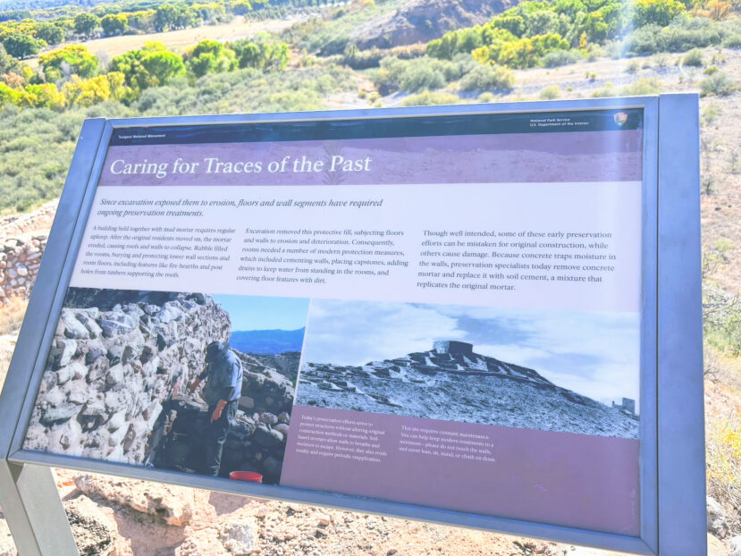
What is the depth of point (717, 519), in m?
2.650
